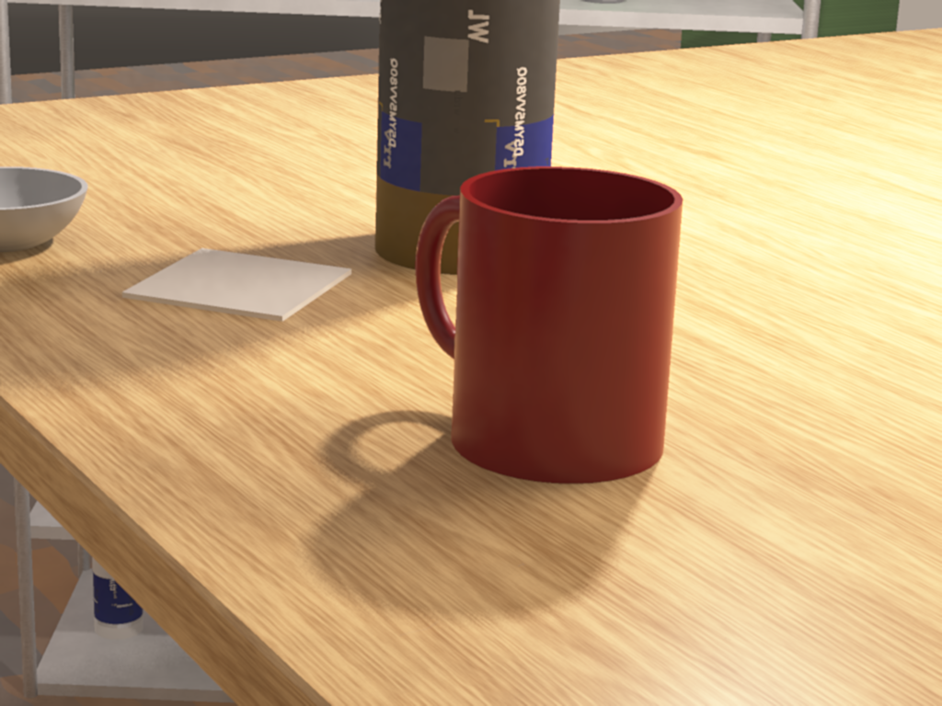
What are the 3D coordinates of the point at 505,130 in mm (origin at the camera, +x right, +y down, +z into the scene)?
(17, -107, 897)

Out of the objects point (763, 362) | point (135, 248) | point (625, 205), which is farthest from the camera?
point (135, 248)

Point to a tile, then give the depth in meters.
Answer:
[238, 284], 0.880 meters

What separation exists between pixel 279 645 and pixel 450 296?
351mm

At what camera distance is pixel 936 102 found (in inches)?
53.91

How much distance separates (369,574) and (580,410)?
0.361 ft

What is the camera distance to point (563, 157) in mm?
1160

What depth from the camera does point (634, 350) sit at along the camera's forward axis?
669 millimetres

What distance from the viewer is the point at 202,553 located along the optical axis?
612 mm

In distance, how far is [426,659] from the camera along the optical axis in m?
0.55

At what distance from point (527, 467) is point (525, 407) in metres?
0.02

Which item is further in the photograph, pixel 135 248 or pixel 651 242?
pixel 135 248

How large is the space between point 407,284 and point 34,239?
0.610ft

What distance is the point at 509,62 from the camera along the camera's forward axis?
0.89 m

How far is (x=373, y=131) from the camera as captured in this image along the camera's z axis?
3.962 ft

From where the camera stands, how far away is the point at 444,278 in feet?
2.98

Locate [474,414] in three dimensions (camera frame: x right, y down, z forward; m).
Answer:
(0.001, 0.022, 0.686)

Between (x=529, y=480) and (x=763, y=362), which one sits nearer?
(x=529, y=480)
